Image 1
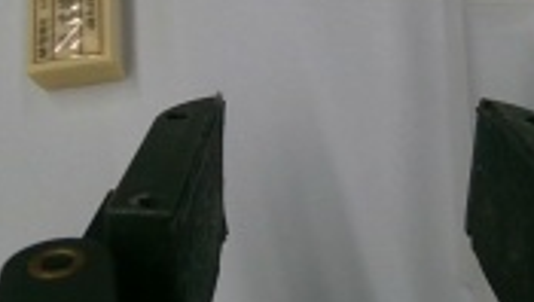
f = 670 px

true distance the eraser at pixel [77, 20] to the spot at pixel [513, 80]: 4.5 inches.
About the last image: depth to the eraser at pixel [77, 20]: 6.7 inches.
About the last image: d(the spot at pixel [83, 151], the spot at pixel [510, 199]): 4.6 inches.
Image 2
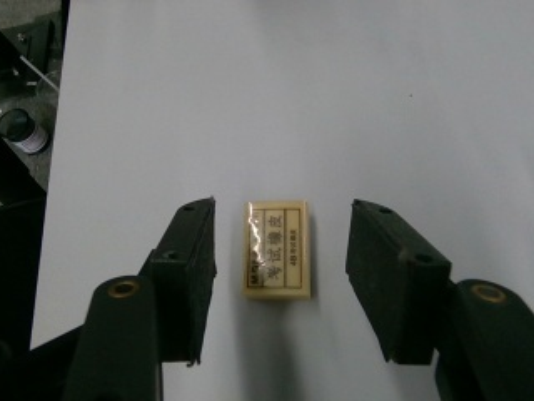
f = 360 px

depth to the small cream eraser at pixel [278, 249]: 4.8 inches.
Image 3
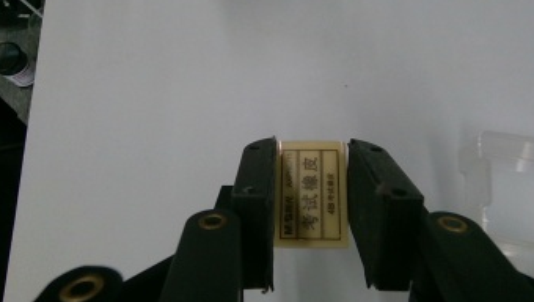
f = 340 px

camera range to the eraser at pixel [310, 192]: 3.4 inches.
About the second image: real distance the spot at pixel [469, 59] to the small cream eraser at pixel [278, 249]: 4.7 inches.
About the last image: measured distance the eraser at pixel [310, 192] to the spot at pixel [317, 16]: 5.1 inches.
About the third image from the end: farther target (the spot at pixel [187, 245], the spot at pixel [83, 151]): The spot at pixel [83, 151].
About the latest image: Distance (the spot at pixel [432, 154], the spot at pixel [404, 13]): 3.2 inches.
